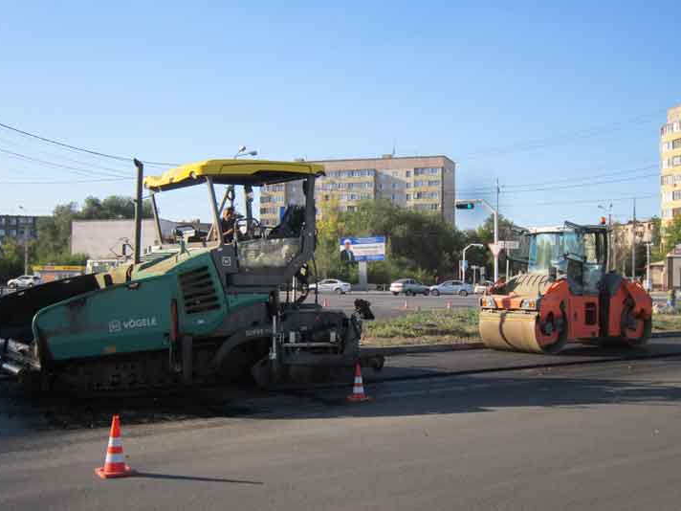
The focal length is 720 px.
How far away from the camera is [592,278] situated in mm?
15690

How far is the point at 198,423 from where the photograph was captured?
8087 mm

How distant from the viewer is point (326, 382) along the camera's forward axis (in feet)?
34.5

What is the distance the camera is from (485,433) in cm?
762

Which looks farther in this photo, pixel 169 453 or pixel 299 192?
pixel 299 192

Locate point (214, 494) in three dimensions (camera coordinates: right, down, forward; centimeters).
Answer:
(-94, 179, 542)

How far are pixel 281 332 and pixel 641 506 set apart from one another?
5.63m

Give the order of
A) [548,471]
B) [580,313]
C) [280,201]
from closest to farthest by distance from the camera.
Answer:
[548,471], [280,201], [580,313]

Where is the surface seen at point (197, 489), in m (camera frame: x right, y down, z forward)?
(-1.10, 1.80, 5.55)

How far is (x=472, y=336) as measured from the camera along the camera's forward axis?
57.3ft

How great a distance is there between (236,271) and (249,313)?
1.97 feet

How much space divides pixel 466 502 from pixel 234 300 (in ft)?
17.0

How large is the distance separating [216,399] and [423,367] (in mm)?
4467

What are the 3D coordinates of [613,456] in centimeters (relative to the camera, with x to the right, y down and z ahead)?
(250, 184, 667)

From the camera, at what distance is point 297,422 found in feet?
26.8

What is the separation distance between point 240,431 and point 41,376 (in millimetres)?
2710

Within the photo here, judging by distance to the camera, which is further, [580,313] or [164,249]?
[580,313]

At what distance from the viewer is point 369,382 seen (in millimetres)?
11008

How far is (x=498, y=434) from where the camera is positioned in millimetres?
7580

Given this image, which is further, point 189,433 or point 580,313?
point 580,313

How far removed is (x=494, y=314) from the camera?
15417 millimetres

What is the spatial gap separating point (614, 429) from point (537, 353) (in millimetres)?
7252

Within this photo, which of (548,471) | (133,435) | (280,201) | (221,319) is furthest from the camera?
(280,201)
